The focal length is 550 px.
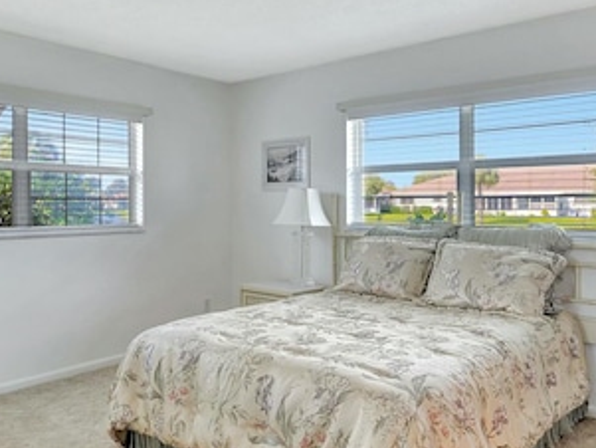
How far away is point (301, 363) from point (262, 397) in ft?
0.64

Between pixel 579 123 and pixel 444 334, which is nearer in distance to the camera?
pixel 444 334

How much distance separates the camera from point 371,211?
4.22 m

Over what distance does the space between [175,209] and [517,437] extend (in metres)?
3.20

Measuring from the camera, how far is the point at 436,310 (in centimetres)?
305

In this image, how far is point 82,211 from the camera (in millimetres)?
4024

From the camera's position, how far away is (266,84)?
15.8 ft

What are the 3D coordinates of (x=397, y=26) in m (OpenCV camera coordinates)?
(0.63, -1.26, 3.48)

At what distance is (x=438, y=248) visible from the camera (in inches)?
134

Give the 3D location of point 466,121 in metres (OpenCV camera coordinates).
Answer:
(1.13, -0.69, 3.70)

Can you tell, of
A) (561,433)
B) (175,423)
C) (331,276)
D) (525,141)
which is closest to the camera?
(175,423)

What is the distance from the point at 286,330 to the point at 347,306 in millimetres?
716

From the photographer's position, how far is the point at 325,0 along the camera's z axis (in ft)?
9.86

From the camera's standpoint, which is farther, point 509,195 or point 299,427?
point 509,195

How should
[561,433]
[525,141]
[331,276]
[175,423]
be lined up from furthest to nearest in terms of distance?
[331,276] > [525,141] > [561,433] > [175,423]

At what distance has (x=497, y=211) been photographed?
3.60 meters

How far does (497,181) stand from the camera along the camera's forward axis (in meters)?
3.60

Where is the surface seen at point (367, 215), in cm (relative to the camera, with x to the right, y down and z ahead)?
(53, -7, 424)

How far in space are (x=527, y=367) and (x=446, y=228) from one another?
1.33 metres

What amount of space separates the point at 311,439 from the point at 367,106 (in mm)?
2759

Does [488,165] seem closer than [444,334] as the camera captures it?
No

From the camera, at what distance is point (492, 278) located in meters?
3.02

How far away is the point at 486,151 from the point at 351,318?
1.57 meters
